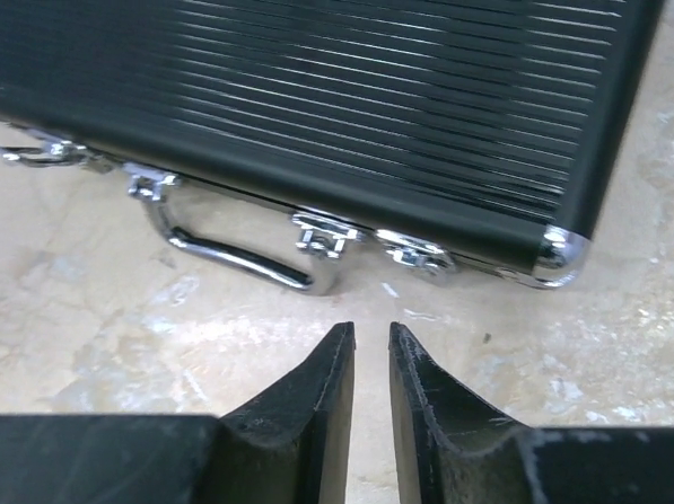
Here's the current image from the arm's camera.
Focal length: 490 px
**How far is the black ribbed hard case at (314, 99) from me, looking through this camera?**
182 mm.

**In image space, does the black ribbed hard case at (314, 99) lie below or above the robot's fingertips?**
Above.

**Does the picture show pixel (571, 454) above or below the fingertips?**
Below.

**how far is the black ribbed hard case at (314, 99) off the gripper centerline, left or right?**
20 mm left.

